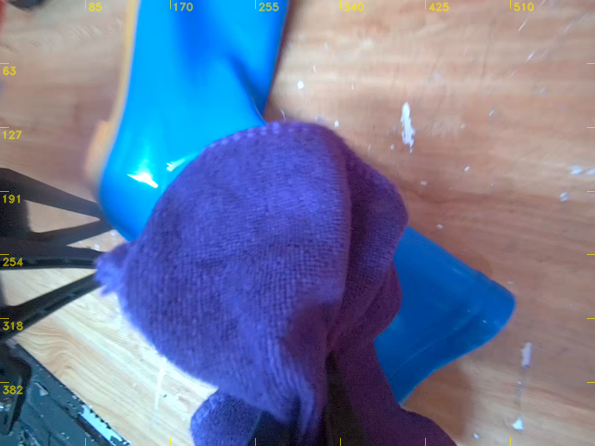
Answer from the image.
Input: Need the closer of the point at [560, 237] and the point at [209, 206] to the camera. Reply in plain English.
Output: Measured from the camera, the closer of the point at [560, 237] and the point at [209, 206] is the point at [209, 206].
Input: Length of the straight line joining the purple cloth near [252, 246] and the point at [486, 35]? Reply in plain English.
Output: A straight line from the purple cloth near [252, 246] to the point at [486, 35] would be 20.1 cm long.
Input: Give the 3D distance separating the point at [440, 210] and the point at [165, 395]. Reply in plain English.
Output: Measured in 3D, the distance from the point at [440, 210] to the point at [165, 395] is 26.8 cm.
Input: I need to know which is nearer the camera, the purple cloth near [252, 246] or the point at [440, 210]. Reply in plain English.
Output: Depth-wise, of the purple cloth near [252, 246] and the point at [440, 210], the nearer is the purple cloth near [252, 246].
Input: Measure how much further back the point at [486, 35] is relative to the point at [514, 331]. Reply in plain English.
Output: From the viewpoint, the point at [486, 35] is farther than the point at [514, 331] by approximately 2.3 cm.
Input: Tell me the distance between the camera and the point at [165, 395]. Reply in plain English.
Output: The distance from the camera to the point at [165, 395] is 23.0 cm.
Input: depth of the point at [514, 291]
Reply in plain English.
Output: In camera coordinates, the point at [514, 291] has a depth of 13.4 cm.
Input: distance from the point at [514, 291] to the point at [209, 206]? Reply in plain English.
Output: The straight-line distance between the point at [514, 291] and the point at [209, 206] is 16.4 cm.
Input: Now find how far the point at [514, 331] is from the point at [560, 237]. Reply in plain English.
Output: The direct distance between the point at [560, 237] and the point at [514, 331] works out to 5.4 cm.
